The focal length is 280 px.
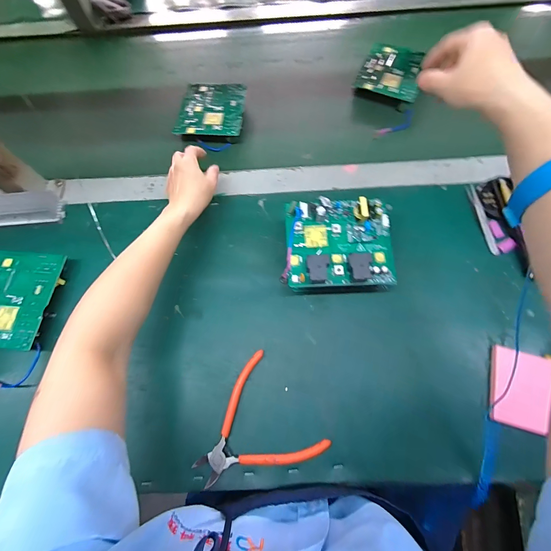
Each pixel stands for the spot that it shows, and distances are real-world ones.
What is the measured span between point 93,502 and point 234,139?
492 mm

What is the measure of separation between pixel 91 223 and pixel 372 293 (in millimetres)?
435

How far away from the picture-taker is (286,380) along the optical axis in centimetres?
34.8

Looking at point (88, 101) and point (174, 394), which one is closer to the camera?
point (174, 394)

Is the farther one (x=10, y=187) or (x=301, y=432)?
(x=10, y=187)

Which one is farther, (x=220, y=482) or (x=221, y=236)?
(x=221, y=236)

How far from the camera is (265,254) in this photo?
40.9 cm

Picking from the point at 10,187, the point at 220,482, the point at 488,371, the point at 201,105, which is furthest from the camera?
the point at 201,105

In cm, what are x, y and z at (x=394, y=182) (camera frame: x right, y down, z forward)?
(19.1, -14.9, 44.5)

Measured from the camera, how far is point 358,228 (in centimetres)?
35.4

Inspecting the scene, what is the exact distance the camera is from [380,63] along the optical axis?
0.516 m

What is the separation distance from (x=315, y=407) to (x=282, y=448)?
5.9 cm

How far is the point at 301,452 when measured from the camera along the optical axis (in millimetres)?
313

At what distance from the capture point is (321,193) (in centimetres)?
44.7

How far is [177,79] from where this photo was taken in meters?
0.561

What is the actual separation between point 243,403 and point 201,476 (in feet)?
0.285

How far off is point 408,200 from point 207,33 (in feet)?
1.900

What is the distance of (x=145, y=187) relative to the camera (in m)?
0.455

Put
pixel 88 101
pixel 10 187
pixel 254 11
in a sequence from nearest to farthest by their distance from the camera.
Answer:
pixel 10 187
pixel 88 101
pixel 254 11

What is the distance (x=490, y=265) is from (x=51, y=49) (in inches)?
37.87

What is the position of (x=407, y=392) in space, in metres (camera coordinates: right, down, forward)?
(0.166, 0.146, 0.347)

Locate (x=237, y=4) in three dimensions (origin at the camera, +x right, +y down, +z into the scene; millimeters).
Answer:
(-88, -621, 638)

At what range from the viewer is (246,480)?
0.310m
